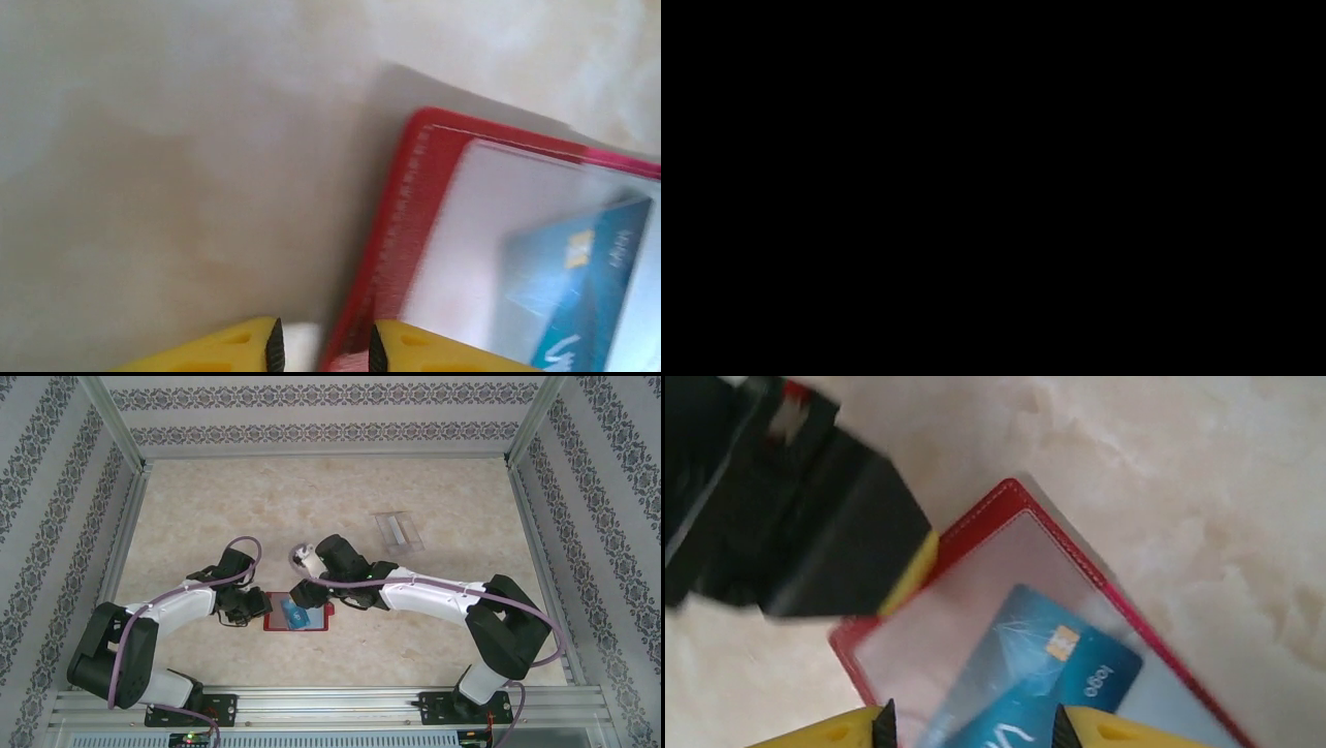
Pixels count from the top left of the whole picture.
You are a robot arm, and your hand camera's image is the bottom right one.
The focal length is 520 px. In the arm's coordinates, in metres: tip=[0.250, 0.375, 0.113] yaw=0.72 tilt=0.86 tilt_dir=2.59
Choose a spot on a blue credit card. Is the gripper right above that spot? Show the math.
Blue credit card: pixel (1037, 702)
Where the gripper would land: (1068, 731)
Gap right in the image ≈ -0.009 m
Gap up in the image ≈ 0.009 m
Image right, in the arm's axes = (cos(yaw), sin(yaw)) = (cos(0.72), sin(0.72)) = (0.752, 0.659)
Image up, in the arm's axes = (-sin(yaw), cos(yaw)) = (-0.659, 0.752)
Move = gap right * image right + gap up * image up = -0.009 * (0.752, 0.659) + 0.009 * (-0.659, 0.752) = (-0.013, 0.001) m
Target = tip + move = (0.250, 0.375) + (-0.013, 0.001) = (0.237, 0.376) m
Length of the move = sqrt((-0.013)^2 + 0.001^2) = 0.013 m
Lined up (within 0.02 m)? 0.013 < 0.02, so yes
